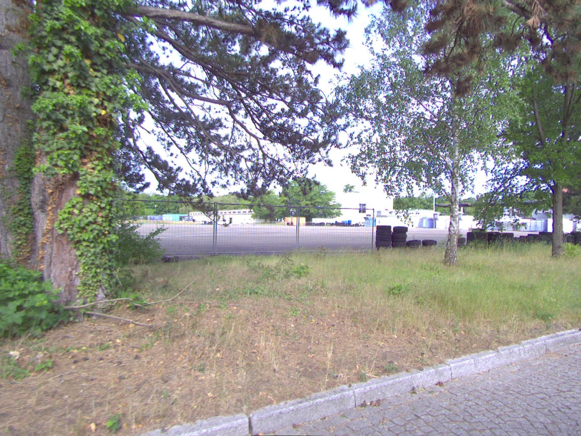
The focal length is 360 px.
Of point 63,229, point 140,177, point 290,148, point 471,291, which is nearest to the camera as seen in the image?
point 63,229

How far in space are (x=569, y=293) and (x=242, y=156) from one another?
26.4 ft

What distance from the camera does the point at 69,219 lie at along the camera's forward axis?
3709 millimetres

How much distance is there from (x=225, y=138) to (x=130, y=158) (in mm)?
3813

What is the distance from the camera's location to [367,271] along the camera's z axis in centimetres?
804

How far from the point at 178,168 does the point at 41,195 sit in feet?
27.4

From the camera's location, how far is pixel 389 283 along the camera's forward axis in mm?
6069

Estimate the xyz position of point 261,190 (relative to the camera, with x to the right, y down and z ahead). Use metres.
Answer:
(-0.91, -0.84, 11.31)

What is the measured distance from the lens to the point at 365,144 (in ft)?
35.6

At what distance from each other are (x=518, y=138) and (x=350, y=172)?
6736 millimetres

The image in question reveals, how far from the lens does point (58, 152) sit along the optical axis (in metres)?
3.59

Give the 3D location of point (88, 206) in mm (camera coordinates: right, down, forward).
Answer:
(-2181, -119, 3840)

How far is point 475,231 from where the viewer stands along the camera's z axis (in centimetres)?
1642

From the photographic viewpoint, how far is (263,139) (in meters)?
10.6

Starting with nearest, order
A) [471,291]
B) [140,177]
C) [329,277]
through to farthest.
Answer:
[471,291]
[329,277]
[140,177]

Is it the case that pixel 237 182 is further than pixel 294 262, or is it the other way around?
pixel 237 182

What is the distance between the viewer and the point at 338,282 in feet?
22.0

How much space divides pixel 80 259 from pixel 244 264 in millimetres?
5674

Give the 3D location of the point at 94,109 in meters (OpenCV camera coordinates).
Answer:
(-2.07, -1.10, 3.76)

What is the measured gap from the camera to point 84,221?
150 inches

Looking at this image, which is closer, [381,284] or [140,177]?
[381,284]

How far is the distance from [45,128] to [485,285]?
675 cm

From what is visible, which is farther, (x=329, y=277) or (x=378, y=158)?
(x=378, y=158)
